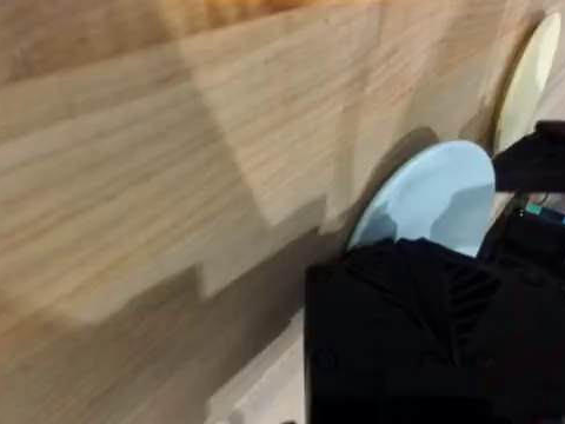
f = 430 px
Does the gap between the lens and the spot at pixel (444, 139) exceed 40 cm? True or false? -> false
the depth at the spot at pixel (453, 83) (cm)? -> 22.2 cm
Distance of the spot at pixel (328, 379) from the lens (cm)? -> 12.3 cm
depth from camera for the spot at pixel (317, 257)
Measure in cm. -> 17.5 cm
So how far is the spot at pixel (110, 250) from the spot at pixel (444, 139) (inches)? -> 8.1 in
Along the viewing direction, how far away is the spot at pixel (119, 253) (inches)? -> 3.8 in
